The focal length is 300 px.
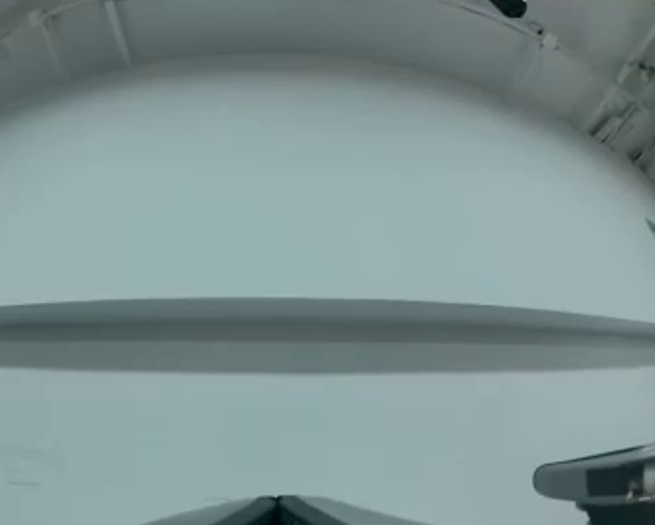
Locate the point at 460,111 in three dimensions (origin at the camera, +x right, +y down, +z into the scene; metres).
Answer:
(0.681, -0.781, 1.512)

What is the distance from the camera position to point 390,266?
0.838 m

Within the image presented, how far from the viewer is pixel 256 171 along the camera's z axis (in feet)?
3.215

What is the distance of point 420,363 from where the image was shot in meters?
0.850

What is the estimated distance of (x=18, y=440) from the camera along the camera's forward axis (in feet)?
1.551

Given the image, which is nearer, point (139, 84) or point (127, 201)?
point (127, 201)

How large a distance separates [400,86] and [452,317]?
1.263 m

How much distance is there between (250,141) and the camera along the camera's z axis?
1.073 metres

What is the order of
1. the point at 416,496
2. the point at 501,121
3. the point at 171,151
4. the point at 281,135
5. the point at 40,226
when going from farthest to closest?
1. the point at 501,121
2. the point at 281,135
3. the point at 171,151
4. the point at 40,226
5. the point at 416,496

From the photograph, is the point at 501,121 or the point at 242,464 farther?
the point at 501,121

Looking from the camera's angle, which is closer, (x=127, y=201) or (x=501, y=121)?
(x=127, y=201)

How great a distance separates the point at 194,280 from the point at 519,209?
3.901 feet

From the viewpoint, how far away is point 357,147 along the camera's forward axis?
3.738 feet

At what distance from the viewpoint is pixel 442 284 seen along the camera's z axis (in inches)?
32.96

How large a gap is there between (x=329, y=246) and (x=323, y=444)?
531 millimetres

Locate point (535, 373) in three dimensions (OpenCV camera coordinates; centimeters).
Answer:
(72.7, 33.3, 90.6)

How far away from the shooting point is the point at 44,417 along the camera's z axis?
0.539 meters

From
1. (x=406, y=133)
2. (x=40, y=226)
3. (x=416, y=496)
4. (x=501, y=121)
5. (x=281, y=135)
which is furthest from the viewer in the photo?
(x=501, y=121)

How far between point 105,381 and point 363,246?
83.6cm

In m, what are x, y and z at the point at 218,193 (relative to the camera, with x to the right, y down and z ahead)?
(-0.327, -0.225, 0.899)

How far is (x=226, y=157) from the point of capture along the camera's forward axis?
3.299 feet

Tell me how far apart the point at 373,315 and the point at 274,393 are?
0.355m

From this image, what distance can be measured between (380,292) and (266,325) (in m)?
0.336
